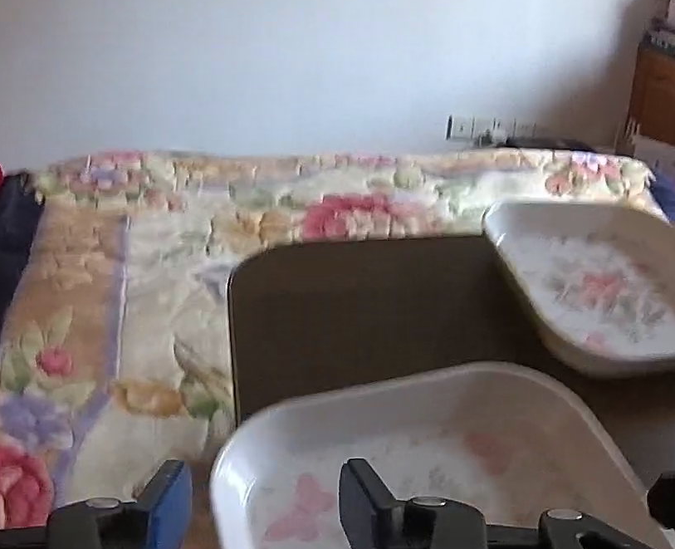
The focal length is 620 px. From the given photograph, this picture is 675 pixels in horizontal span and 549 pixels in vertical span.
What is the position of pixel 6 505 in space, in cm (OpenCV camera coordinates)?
(-31.0, 21.5, 49.3)

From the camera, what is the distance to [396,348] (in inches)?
11.00

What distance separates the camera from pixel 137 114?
190.1cm

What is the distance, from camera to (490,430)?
0.23m

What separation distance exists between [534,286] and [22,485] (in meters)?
0.49

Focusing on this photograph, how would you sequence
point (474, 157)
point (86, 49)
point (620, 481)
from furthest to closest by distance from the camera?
point (86, 49), point (474, 157), point (620, 481)

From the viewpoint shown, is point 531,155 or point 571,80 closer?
point 531,155

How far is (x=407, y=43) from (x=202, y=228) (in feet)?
3.93

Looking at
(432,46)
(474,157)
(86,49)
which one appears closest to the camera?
(474,157)

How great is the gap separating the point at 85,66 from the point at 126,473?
1.61m

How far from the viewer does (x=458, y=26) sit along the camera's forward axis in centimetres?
190.3

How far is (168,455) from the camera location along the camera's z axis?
603mm

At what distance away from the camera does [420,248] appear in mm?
350

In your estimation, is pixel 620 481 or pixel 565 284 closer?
pixel 620 481

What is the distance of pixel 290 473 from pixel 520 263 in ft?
0.62

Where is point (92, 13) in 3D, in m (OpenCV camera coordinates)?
(-0.735, -0.831, 1.698)

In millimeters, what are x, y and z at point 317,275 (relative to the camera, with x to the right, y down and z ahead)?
(-10, 0, 325)

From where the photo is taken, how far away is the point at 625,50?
2.00 metres

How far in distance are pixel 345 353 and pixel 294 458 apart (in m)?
0.07

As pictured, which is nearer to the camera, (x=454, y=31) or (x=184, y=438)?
(x=184, y=438)

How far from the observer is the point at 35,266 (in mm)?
819

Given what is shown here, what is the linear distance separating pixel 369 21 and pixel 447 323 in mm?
1774

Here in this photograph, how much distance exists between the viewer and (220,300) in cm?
86.4
